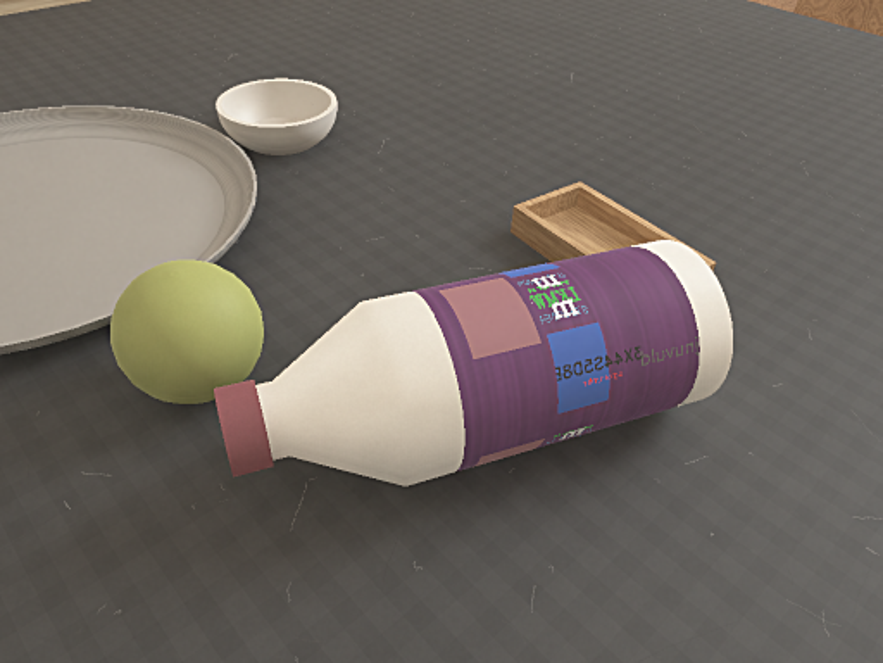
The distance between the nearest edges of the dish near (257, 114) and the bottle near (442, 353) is 207 mm.
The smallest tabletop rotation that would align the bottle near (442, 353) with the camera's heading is 67°.
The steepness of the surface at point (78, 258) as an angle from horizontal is 0°.
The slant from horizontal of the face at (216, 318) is 49°.
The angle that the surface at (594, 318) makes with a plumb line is 60°.
